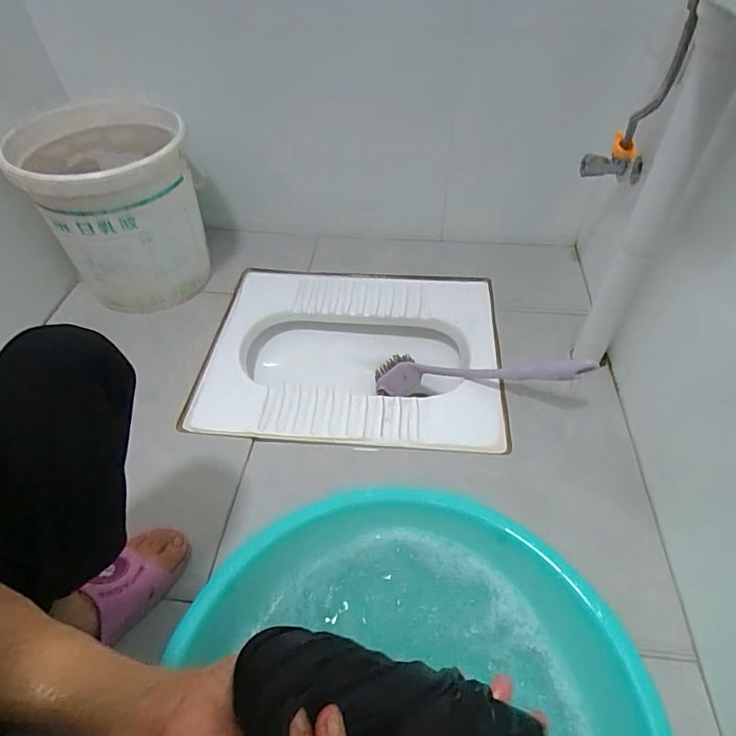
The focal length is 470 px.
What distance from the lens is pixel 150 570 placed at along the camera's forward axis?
1.960ft

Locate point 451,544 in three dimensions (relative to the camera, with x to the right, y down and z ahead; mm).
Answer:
(95, 200, 538)

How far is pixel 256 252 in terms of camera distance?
1.23 metres

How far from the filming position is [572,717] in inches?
18.11

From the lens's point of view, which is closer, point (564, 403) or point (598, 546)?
point (598, 546)

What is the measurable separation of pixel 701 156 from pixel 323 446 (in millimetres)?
660

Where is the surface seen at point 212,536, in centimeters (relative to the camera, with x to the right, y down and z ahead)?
(-22.3, 24.1, 68.0)

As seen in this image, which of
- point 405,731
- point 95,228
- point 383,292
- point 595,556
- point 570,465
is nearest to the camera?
point 405,731

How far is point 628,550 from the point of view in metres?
0.67

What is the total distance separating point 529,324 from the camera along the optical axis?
0.99m

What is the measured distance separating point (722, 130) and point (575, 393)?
415 mm

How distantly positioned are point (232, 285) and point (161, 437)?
405mm

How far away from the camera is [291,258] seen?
4.038 ft

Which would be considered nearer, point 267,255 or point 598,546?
point 598,546

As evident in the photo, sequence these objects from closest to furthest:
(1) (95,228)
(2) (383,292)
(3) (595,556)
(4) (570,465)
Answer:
1. (3) (595,556)
2. (4) (570,465)
3. (1) (95,228)
4. (2) (383,292)

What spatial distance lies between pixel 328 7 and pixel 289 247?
66.5cm

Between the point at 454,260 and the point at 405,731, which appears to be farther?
the point at 454,260

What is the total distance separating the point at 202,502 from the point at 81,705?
0.44 m

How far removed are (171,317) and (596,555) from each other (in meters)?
0.90

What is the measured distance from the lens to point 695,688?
0.52 m

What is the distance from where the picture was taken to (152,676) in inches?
11.75

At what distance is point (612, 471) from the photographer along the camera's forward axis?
719 mm

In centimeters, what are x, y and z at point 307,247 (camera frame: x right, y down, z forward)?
(-15.5, -31.2, 122.5)
